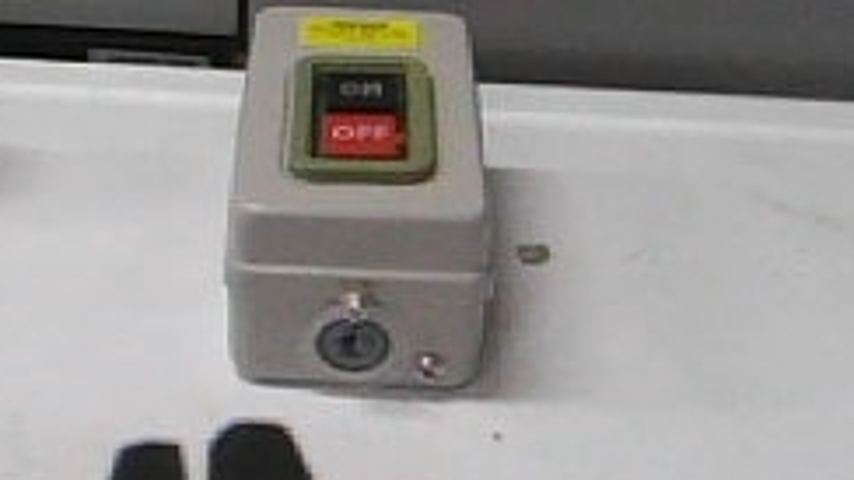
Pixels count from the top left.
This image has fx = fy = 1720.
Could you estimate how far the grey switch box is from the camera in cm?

37.4 centimeters

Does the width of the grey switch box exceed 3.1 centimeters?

Yes

